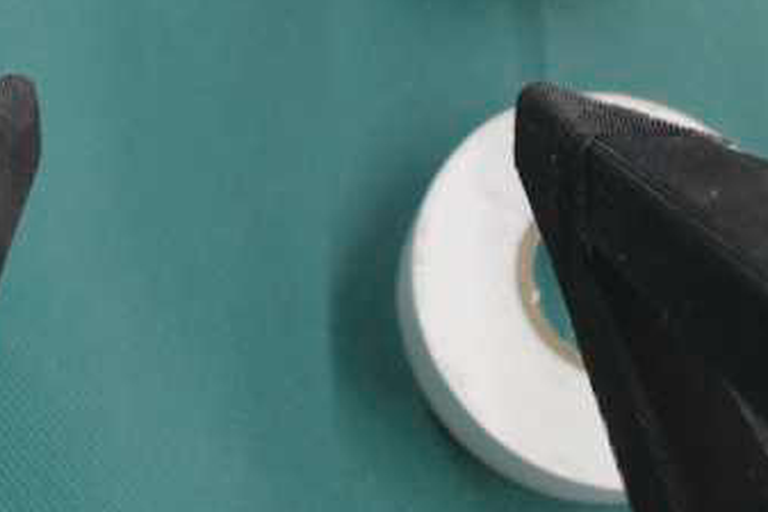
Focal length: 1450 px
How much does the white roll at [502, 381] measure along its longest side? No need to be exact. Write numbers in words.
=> Six centimetres.
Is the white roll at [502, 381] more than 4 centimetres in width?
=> Nope.
